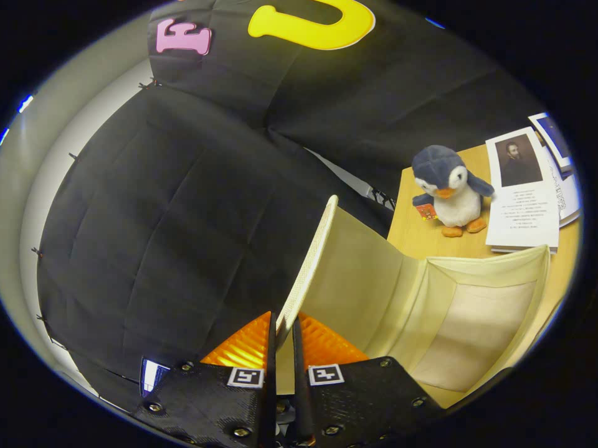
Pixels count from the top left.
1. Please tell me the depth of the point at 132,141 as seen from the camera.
roughly 24.6 inches
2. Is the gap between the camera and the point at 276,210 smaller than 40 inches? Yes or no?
yes
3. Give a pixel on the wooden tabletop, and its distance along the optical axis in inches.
420,237, 20.2 inches
